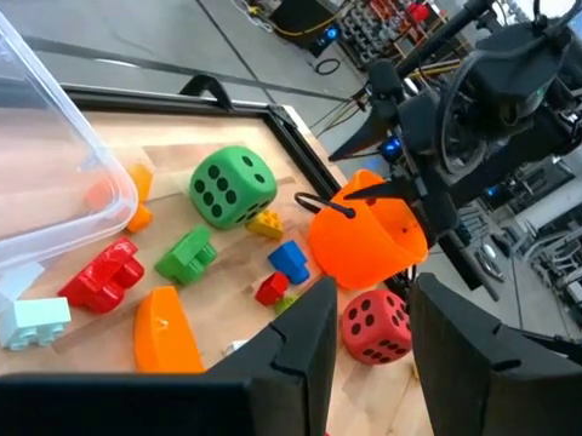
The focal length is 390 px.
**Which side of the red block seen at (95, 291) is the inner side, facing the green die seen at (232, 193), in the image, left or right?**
Right.

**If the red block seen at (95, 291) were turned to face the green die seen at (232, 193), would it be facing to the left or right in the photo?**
Right.

